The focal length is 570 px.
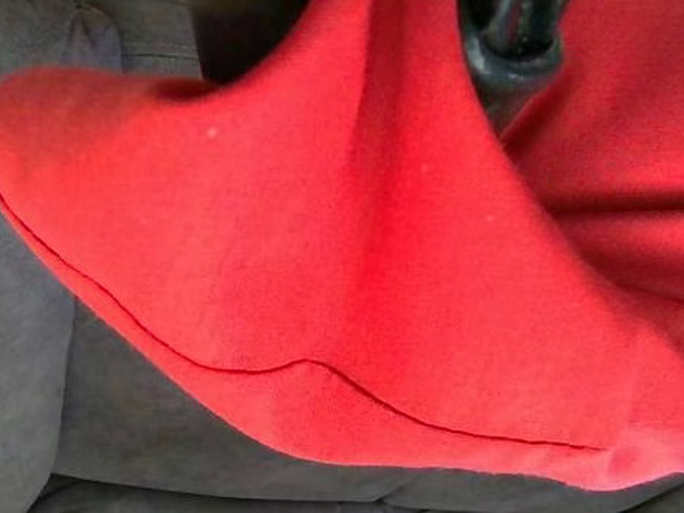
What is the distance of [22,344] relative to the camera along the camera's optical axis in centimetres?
38.9

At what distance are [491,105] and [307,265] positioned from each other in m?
0.027

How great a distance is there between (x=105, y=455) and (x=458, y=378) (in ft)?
2.112

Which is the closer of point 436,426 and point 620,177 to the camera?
point 436,426

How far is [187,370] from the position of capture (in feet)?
0.236

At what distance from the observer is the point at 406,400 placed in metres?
0.075

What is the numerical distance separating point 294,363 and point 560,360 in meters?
0.034

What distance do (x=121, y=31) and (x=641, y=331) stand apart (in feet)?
1.172

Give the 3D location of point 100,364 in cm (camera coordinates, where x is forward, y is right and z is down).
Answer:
(49.6, -21.1, 9.5)

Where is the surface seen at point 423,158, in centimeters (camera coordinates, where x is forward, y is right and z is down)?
(6.2, 0.9, -1.0)

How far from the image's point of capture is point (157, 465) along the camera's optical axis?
64.1 centimetres

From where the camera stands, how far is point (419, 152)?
0.202ft

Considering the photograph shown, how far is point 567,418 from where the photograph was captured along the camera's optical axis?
7.7cm

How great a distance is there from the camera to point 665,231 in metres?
0.100

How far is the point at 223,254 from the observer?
0.205 feet

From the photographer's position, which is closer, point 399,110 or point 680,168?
point 399,110

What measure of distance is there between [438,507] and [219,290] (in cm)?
91.4

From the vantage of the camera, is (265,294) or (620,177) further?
(620,177)

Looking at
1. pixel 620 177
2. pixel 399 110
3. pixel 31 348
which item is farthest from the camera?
pixel 31 348

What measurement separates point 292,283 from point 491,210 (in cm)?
2.4

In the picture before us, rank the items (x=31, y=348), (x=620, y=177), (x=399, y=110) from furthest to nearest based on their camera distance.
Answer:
(x=31, y=348) → (x=620, y=177) → (x=399, y=110)

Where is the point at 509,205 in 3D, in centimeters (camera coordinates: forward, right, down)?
(6.5, 1.9, -0.6)

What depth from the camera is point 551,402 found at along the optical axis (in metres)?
0.075
